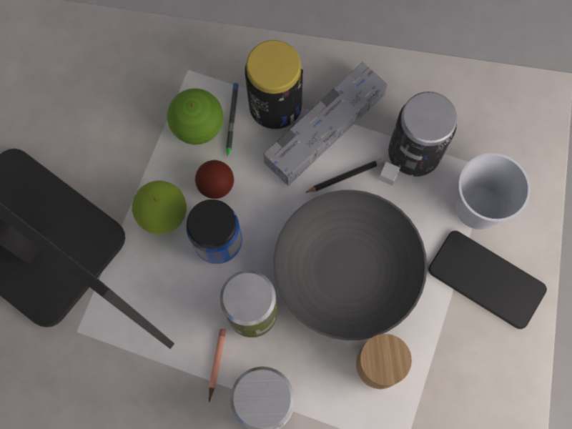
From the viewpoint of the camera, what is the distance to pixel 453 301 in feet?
3.520

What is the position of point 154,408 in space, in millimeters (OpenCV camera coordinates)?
(-168, 249, 1038)

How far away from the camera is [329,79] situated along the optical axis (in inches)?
45.67

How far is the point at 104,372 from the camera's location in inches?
41.35

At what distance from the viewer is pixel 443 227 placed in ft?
3.609

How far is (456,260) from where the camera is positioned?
107.9 centimetres

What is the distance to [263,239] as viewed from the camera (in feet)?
3.598

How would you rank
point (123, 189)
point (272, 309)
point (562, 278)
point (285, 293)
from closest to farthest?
point (272, 309)
point (285, 293)
point (123, 189)
point (562, 278)

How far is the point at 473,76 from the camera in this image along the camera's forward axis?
1.160 m

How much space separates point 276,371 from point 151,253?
261mm

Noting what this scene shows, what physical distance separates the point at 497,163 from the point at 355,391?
1.137ft

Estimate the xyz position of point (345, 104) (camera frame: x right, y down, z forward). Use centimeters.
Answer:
(8.2, -15.0, 110.7)

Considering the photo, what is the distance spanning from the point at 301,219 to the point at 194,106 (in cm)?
20.6

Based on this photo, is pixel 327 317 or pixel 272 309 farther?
pixel 327 317

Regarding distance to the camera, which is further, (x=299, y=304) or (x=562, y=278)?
(x=562, y=278)

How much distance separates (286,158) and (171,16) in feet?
0.956

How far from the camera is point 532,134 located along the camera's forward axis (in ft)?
3.727
